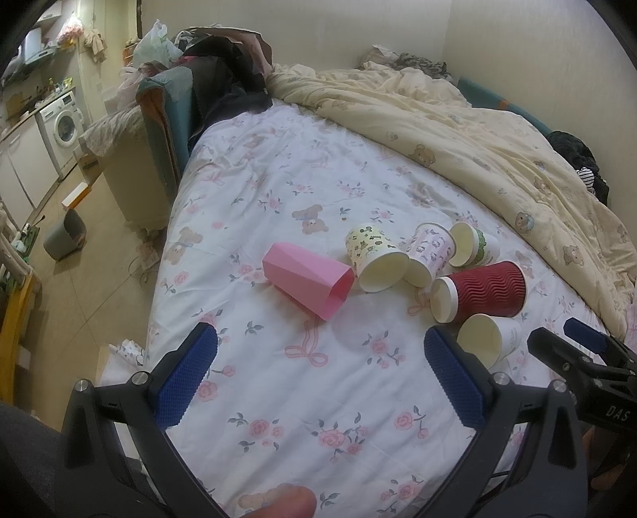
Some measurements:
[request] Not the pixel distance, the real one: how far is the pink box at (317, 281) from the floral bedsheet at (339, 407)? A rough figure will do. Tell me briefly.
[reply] Estimated: 132 mm.
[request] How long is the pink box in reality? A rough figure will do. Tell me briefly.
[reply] Probably 107 mm.
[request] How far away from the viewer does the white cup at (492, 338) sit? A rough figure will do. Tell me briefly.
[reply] Around 214 mm.
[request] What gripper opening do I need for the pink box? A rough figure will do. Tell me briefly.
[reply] Around 54 mm, I'd say.
